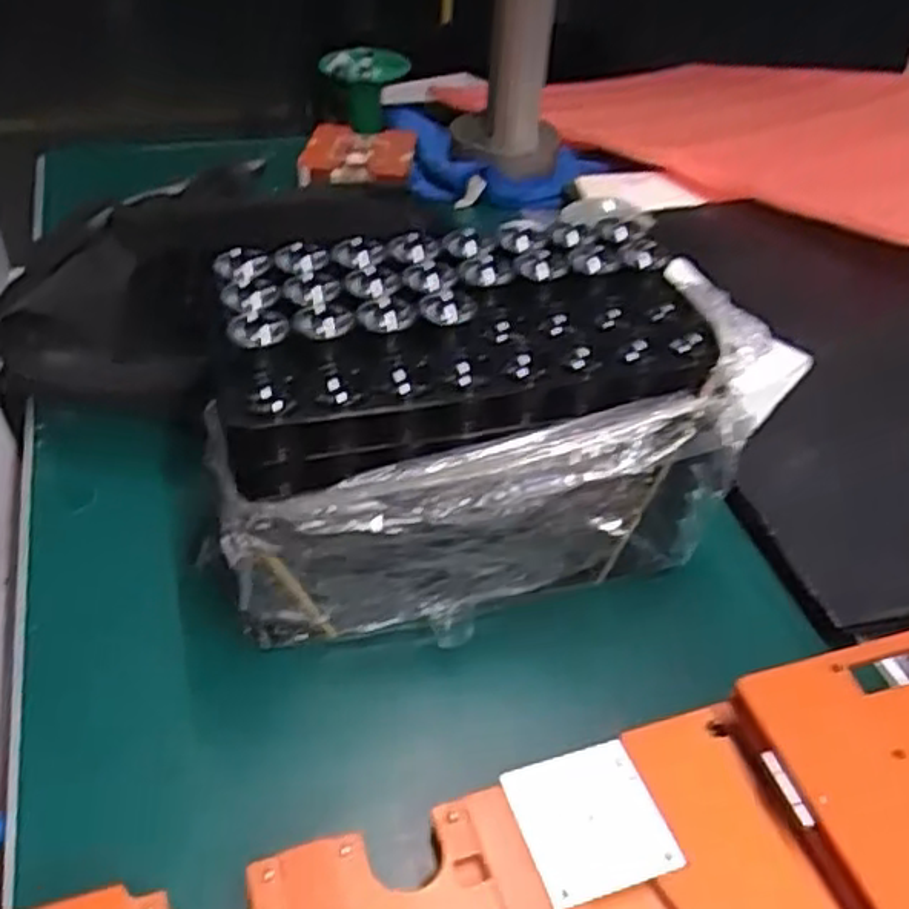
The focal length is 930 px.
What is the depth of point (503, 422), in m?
0.330
